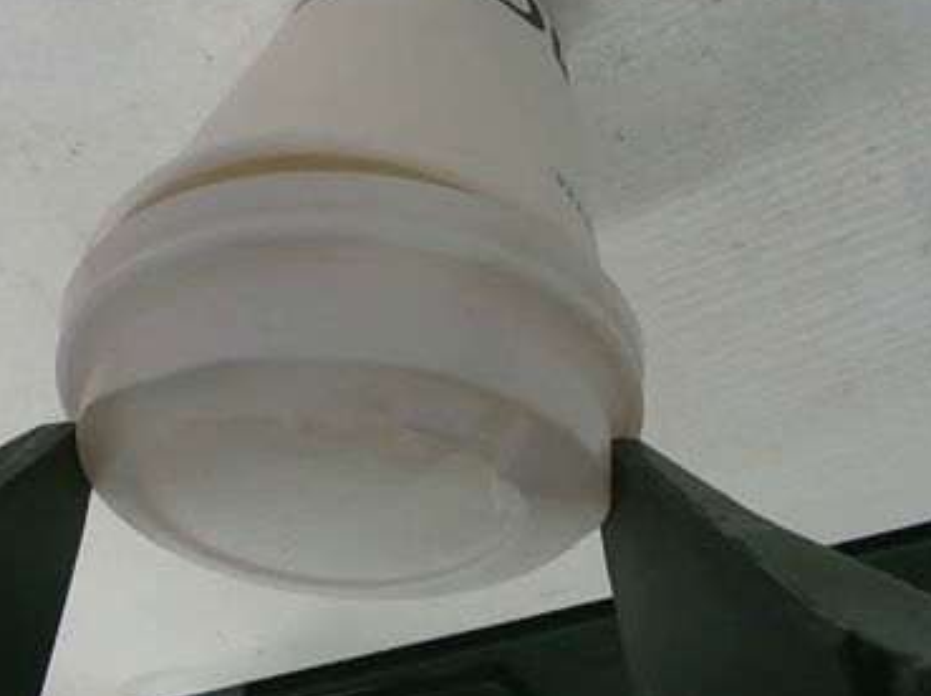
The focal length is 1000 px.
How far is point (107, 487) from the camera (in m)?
0.145
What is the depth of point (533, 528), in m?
0.141
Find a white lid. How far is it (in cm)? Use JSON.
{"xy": [354, 384], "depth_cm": 11.6}
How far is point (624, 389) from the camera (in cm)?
13.6
